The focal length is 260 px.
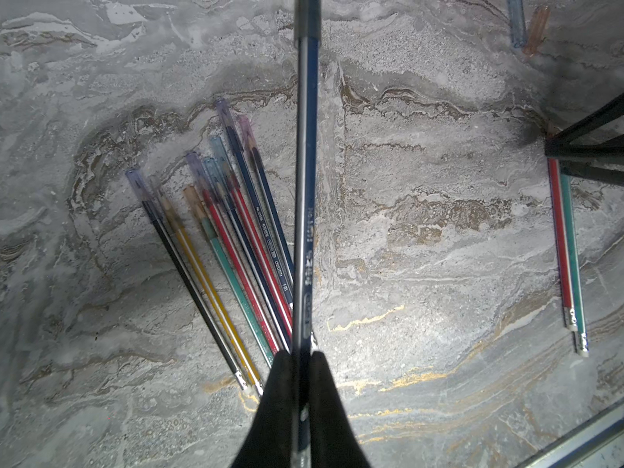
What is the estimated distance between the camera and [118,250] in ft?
0.705

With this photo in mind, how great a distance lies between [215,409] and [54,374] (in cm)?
13.0

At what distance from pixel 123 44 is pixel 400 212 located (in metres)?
0.290

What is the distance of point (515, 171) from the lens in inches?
9.85

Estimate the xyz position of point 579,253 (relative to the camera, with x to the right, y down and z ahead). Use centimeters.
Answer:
(24.6, 1.6, 25.1)

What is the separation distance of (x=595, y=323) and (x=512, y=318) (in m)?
0.078

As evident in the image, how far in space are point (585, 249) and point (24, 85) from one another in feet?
1.726

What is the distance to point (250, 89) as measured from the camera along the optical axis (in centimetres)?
23.3

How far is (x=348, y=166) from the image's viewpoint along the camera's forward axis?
0.774 feet

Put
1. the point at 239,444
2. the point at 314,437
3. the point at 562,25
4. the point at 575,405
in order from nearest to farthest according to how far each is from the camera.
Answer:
the point at 314,437
the point at 239,444
the point at 575,405
the point at 562,25

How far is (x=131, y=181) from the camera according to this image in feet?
0.708

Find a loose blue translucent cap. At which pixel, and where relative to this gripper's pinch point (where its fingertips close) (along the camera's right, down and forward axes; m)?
(516, 24), offset (0.208, -0.244, 0.163)

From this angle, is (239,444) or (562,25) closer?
(239,444)

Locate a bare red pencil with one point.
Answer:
[561,242]

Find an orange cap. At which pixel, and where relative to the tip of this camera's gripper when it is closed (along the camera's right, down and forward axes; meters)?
(537, 31), offset (0.230, -0.237, 0.165)

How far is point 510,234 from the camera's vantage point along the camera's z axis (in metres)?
0.246

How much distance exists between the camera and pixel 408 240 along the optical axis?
237 millimetres

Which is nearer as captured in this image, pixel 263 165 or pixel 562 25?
pixel 263 165

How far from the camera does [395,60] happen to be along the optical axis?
0.810 feet

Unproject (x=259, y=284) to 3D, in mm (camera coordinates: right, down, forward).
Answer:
(-45, 39, 220)
